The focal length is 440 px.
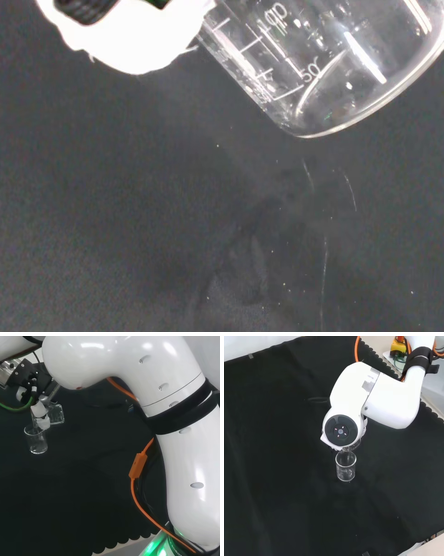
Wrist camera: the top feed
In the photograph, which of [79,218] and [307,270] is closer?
[79,218]

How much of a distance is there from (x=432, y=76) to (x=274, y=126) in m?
0.148

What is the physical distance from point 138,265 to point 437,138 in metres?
0.254

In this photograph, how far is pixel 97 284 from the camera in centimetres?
25.4

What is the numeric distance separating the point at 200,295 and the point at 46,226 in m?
0.101

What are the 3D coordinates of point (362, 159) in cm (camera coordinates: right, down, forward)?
(10.4, -0.5, 32.5)

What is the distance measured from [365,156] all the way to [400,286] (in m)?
0.105

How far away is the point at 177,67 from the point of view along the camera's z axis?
0.273 meters

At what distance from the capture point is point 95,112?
0.255 metres

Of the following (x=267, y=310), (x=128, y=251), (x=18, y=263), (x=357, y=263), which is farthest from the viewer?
(x=357, y=263)

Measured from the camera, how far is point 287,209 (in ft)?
0.989

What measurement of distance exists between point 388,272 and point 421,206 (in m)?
0.059

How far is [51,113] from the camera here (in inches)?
9.68

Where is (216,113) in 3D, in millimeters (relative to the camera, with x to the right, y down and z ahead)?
(-3, -34, 283)

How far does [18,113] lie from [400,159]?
0.268 m

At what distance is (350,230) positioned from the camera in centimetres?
32.0

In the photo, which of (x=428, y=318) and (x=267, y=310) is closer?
(x=267, y=310)

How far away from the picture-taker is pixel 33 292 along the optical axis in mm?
241

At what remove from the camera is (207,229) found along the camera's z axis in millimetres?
280

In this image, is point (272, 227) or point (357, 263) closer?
point (272, 227)

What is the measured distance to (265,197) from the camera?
0.295m

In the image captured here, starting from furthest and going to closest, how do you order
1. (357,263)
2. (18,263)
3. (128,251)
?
(357,263) > (128,251) > (18,263)

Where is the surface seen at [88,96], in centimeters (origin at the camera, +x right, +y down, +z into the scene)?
(-7.7, -4.0, 25.3)
